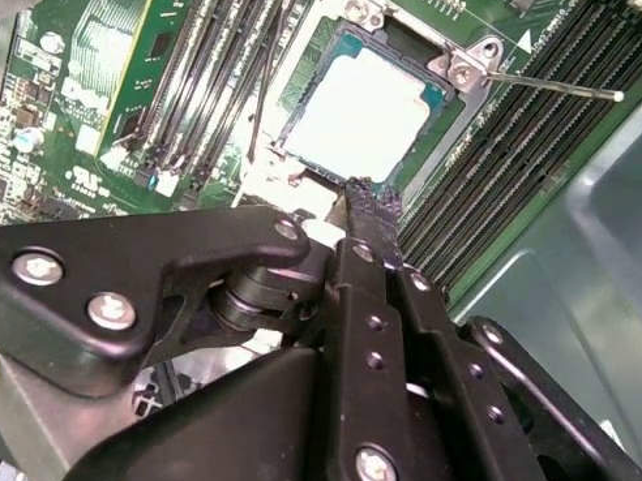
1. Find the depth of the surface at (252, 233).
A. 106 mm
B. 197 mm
A
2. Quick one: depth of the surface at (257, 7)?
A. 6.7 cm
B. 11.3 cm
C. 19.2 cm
C
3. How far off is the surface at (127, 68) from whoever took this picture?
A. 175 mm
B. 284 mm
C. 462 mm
A
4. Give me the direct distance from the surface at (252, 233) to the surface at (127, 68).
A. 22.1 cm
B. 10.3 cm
B
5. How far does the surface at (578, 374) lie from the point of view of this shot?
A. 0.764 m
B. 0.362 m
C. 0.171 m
C
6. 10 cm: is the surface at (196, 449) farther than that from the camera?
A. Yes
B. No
B
